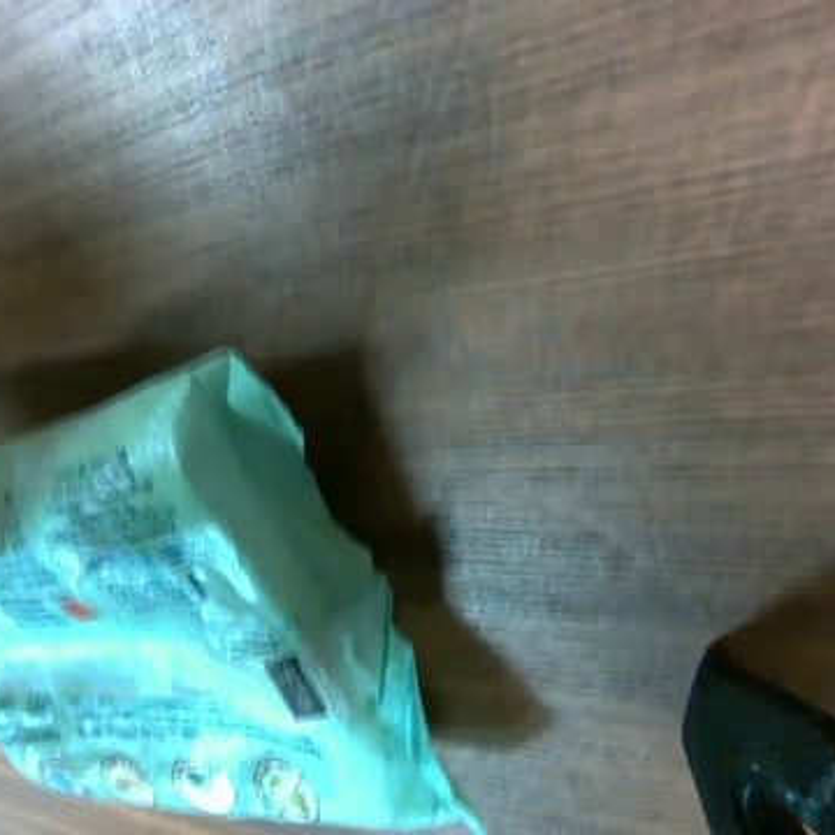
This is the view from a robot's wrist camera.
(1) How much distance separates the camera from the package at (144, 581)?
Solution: 10.4 cm
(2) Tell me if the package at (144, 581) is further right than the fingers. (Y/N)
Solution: N
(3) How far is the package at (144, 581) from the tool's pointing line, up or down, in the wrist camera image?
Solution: up 0.7 cm
